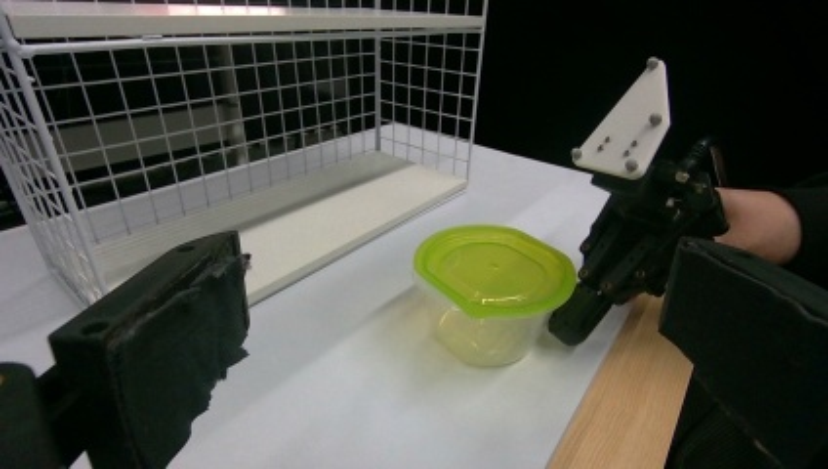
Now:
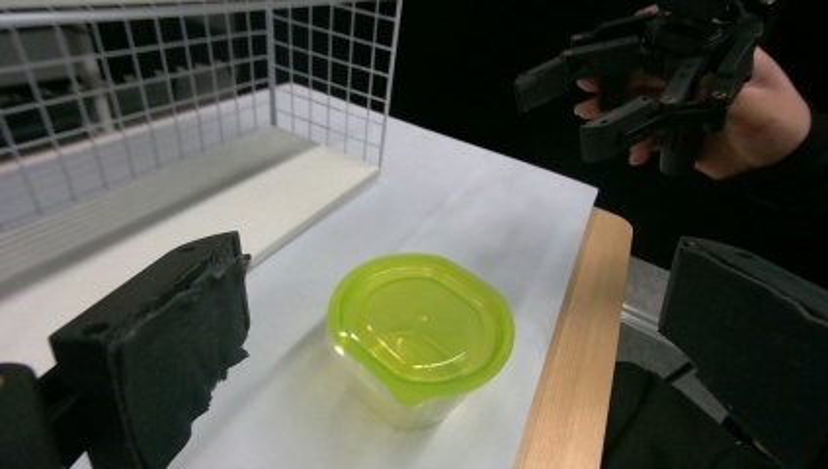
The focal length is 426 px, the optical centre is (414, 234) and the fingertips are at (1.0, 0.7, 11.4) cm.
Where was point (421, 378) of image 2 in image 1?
[492, 304]
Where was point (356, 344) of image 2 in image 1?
[436, 279]
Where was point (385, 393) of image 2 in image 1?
[458, 314]
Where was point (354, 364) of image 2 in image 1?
[433, 290]
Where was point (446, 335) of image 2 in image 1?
[515, 281]
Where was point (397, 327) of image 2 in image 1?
[473, 275]
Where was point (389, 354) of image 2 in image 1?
[465, 289]
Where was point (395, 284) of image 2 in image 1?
[469, 246]
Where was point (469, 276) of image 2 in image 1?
[537, 241]
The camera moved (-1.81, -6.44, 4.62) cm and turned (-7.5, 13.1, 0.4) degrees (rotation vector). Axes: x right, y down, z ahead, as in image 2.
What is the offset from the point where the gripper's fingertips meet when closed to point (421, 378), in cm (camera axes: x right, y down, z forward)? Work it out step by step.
In image 1: (492, 304)
Lens distortion: small
Without the rotation = (492, 304) rotated by (7.5, -13.1, -0.4) degrees = (394, 247)
Shift in y = 247 − 378 = -131 px
Pixels from centre = 247 − 234 = 13 px
Depth = (focal length × move down − pixels from centre × move ahead) ÷ shift = (426 × (-6.44) − 13 × 4.62) ÷ (-131) = (-2743.44 − 60.06) ÷ (-131) = -2803.5 ÷ (-131) = 21.4 cm
Right of the camera = (x − centre x) × depth ÷ focal length = (421 − 414) × 21.4 ÷ 426 = 0.4 cm
Down from the camera = (y − centre y) × depth ÷ focal length = (378 − 234) × 21.4 ÷ 426 = 7.2 cm
Offset = (right, down, depth) − fingertips = (0.4, 7.2, 21.4) − (1.0, 0.7, 11.4) = (-0.6, 6.5, 10.0) cm
Would closing now pinch that exact spot? no
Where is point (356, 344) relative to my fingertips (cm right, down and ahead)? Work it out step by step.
In image 1: (436, 279)
Lens distortion: small
Without the rotation = (436, 279) rotated by (7.5, -13.1, -0.4) degrees = (338, 223)
Shift in y = 223 − 344 = -121 px
Pixels from centre = 223 − 234 = -11 px
Depth = (focal length × move down − pixels from centre × move ahead) ÷ shift = (426 × (-6.44) − (-11) × 4.62) ÷ (-121) = (-2743.44 − (-50.82)) ÷ (-121) = -2692.62 ÷ (-121) = 22.3 cm
Right of the camera = (x − centre x) × depth ÷ focal length = (356 − 414) × 22.3 ÷ 426 = -3.0 cm
Down from the camera = (y − centre y) × depth ÷ focal length = (344 − 234) × 22.3 ÷ 426 = 5.8 cm
Offset = (right, down, depth) − fingertips = (-3.0, 5.8, 22.3) − (1.0, 0.7, 11.4) = (-4.0, 5.1, 10.9) cm
Would closing now pinch that exact spot? no
